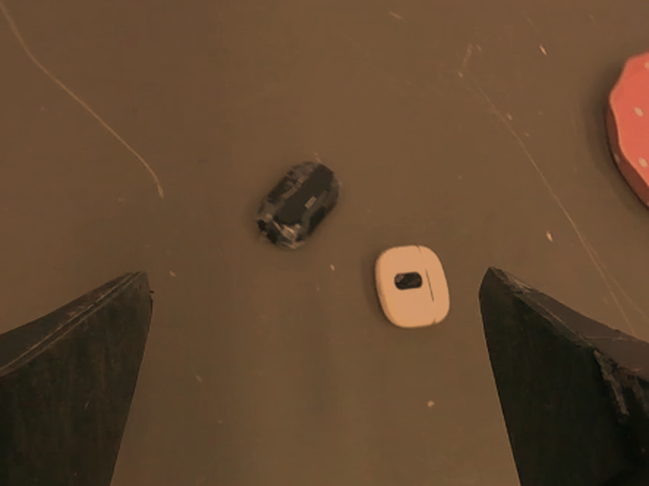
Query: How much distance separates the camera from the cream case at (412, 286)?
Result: 36.8 centimetres
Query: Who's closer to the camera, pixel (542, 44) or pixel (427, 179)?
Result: pixel (427, 179)
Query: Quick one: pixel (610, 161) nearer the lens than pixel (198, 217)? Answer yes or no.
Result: no
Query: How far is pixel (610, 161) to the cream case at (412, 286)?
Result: 22.6 centimetres
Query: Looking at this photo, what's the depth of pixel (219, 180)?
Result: 39.9 centimetres
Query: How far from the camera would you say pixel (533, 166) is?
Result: 45.4 centimetres
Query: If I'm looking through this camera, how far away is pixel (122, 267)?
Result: 36.4 centimetres
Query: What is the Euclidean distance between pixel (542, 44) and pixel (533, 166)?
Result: 13.4 centimetres
